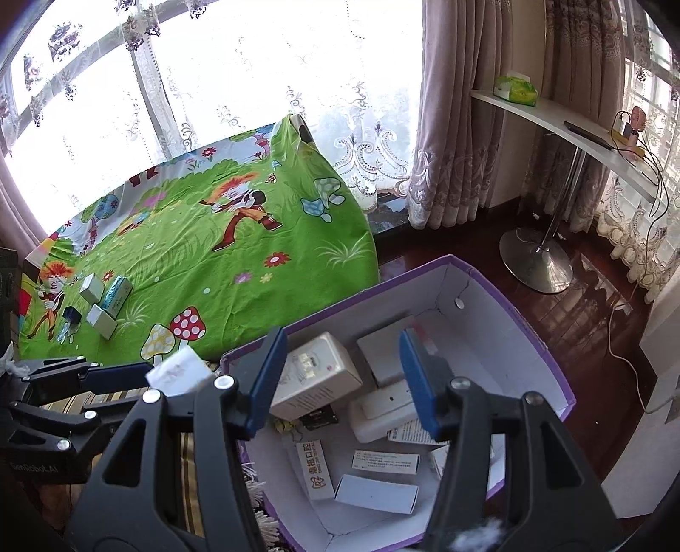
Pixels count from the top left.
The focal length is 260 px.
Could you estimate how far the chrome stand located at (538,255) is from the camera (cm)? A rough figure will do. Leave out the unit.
100
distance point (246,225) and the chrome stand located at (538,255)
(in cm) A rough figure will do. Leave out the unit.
124
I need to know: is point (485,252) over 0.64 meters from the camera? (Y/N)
Y
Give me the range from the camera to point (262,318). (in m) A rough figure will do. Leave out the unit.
0.28
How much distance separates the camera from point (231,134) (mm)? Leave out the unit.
670
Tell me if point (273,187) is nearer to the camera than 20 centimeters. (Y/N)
N
